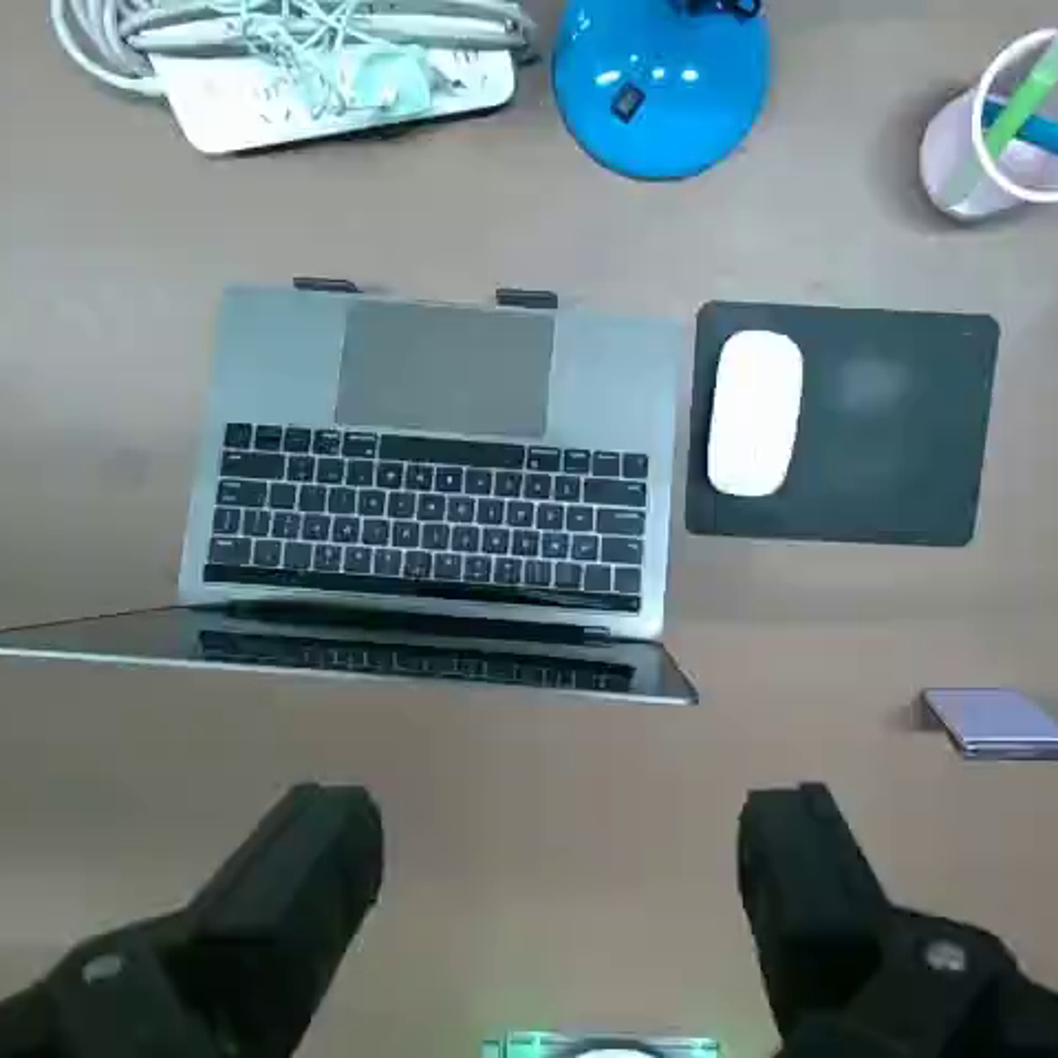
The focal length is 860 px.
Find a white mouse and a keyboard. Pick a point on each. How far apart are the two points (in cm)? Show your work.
White mouse: pixel (759, 362), depth ≈ 57.1 cm
Keyboard: pixel (362, 512), depth ≈ 54.0 cm
Difference across the image ≈ 27.6 cm
Depth difference = 57.1 - 54.0 = 3.1 cm
Distance = sqrt(difference across the image^2 + depth difference^2) = sqrt(27.6^2 + 3.1^2) = 27.8 cm
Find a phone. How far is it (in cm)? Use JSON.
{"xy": [990, 721], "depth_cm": 58.1}
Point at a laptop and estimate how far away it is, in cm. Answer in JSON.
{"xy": [430, 497], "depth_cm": 54.3}
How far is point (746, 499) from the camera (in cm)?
61.2
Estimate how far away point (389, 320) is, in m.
0.56
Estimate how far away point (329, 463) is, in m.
0.54
